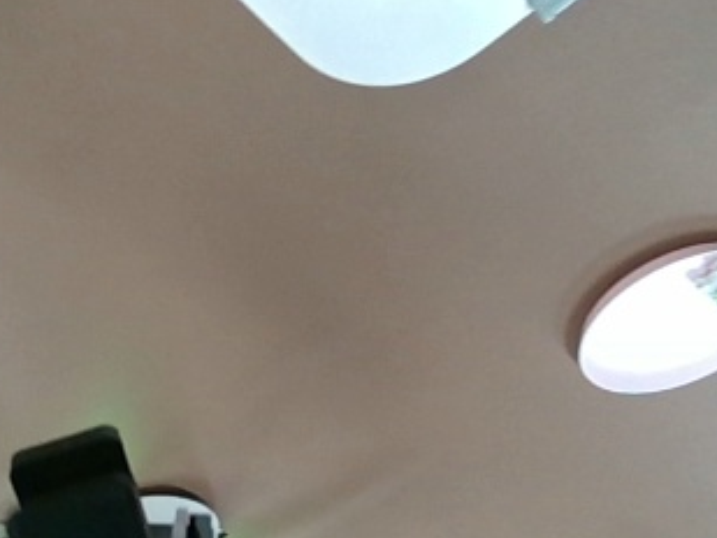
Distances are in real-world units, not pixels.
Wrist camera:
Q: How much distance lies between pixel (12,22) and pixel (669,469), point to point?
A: 34.2 inches.
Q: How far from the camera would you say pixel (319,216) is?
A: 26.5 inches.
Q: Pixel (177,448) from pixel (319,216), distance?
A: 11.7 inches.
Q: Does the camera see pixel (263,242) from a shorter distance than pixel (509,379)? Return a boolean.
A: True
